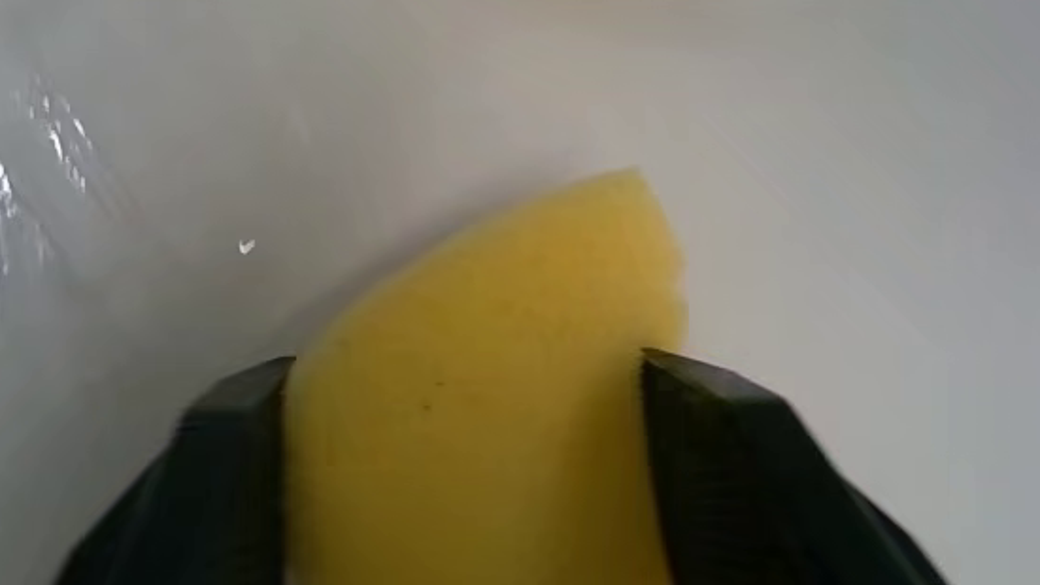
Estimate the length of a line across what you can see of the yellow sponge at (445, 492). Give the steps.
True size: about 4.2 cm
Opposite edges: (290, 509), (645, 472)
Apparent size = sqrt((645 - 290)^2 + (509 - 472)^2) = 357 px
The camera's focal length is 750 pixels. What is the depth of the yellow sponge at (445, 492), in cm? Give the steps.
Depth = focal length * true size / apparent size = 750 * 4.2 / 357 = 8.8 cm
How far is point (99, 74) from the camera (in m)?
0.105
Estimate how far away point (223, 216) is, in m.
0.107
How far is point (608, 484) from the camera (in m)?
0.088
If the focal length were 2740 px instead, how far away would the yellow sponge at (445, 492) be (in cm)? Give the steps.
Depth = focal length * true size / apparent size = 2740 * 4.2 / 357 = 32.2 cm
